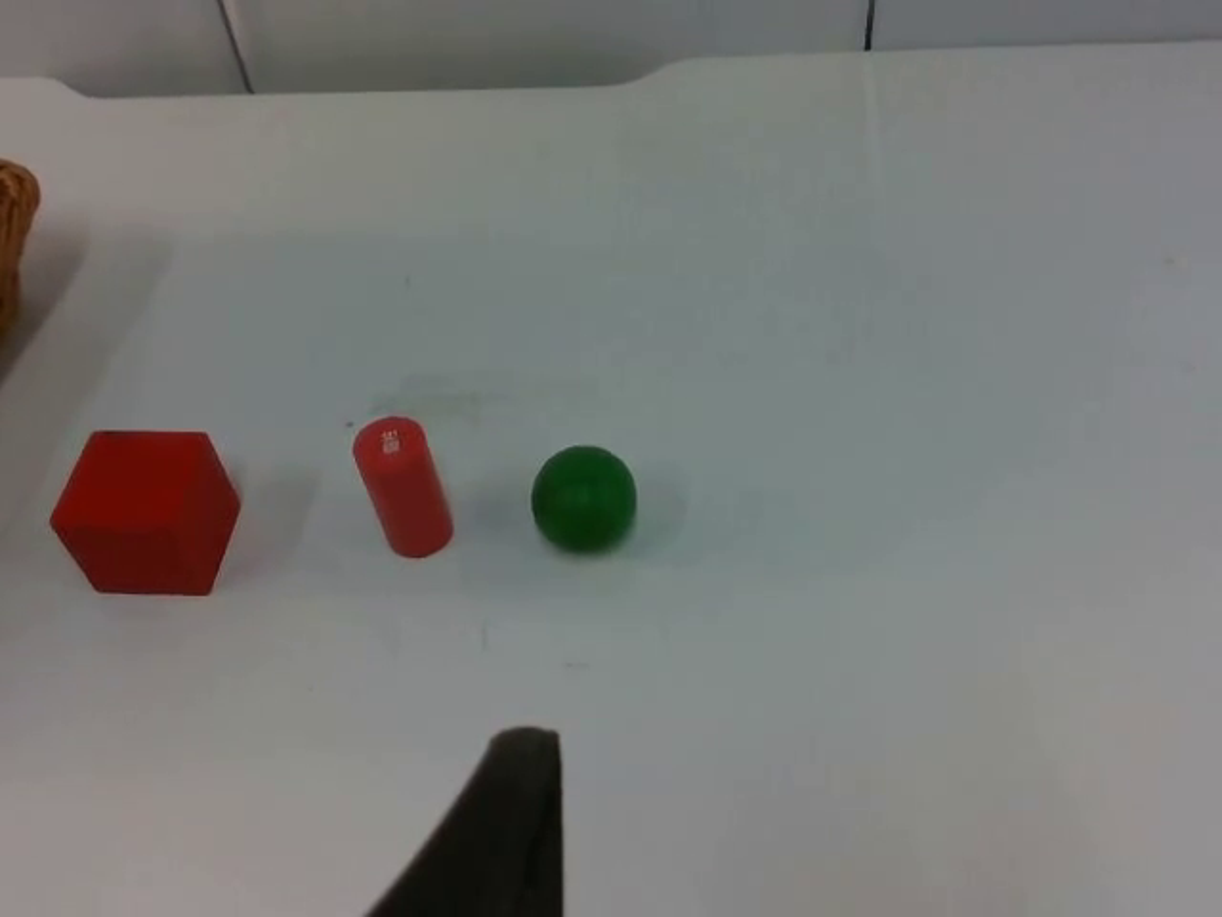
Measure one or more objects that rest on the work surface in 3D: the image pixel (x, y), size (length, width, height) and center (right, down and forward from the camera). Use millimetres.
red cylinder: [392, 457], [29, 23, 59], [-82, 15, 471] mm
red cube: [138, 512], [51, 49, 48], [-186, 25, 479] mm
green ball: [583, 499], [40, 32, 37], [-11, 22, 473] mm

